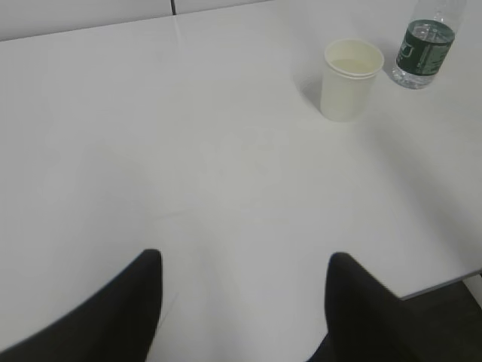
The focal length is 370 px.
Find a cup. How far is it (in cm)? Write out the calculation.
Location: (350, 79)
Opposite edges: (327, 117), (362, 40)
Size in pixels = √((362 − 327)² + (117 − 40)²) = 85 px
Actual size ≈ 10.5 cm
Distance from the camera = focal length × actual size ÷ size in pixels = 370 × 10.5 ÷ 85 = 45.7 cm
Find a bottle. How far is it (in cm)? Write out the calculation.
Location: (425, 47)
Opposite edges: (405, 32), (449, 49)
Size in pixels = √((449 − 405)² + (49 − 32)²) = 47 px
Actual size ≈ 6.0 cm
Distance from the camera = focal length × actual size ÷ size in pixels = 370 × 6.0 ÷ 47 = 47.2 cm
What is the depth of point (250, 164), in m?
0.441
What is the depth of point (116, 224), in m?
0.388
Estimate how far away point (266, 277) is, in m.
0.351
